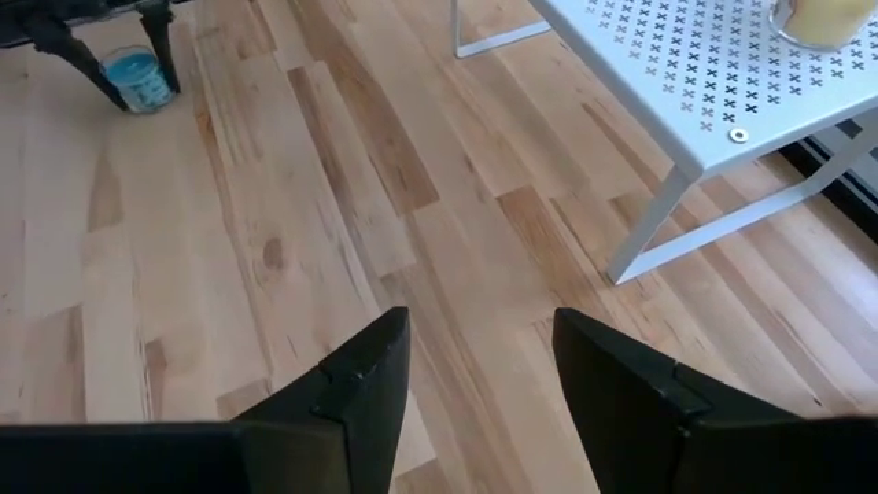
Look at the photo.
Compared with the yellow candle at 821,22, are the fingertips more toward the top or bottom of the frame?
bottom
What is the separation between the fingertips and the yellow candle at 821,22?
around 29.4cm
